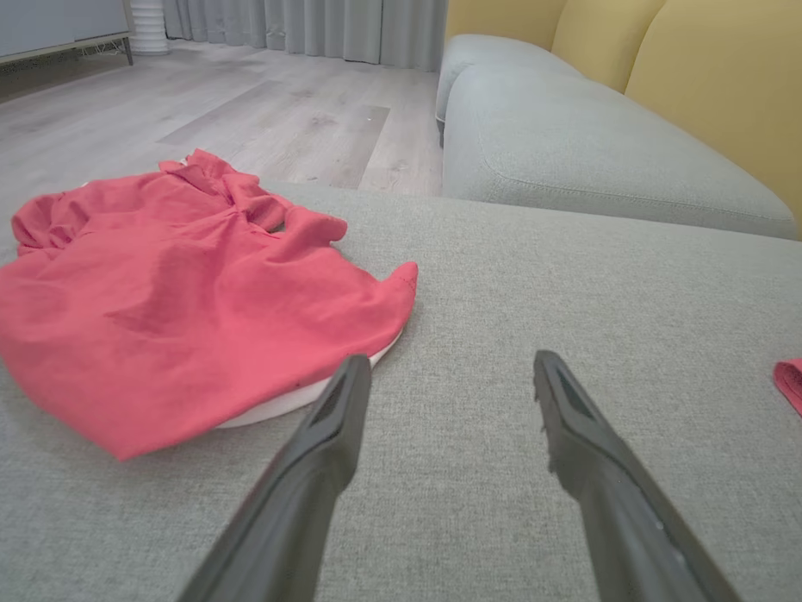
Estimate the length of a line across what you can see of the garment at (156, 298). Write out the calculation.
Physical size ≈ 18.2 cm
Edge pixels: (5, 365), (339, 219)
Apparent size = √((339 - 5)² + (365 - 219)²) = 365 px
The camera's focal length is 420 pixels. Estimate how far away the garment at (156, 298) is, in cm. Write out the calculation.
Distance from the camera = focal length × physical size / apparent size = 420 × 18.2 / 365 = 20.9 cm
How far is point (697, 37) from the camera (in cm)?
110.3
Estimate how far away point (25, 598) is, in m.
0.132
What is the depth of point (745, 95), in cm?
89.6
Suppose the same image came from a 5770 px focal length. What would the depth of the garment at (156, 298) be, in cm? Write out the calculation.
Distance from the camera = focal length × physical size / apparent size = 5770 × 18.2 / 365 = 287.7 cm
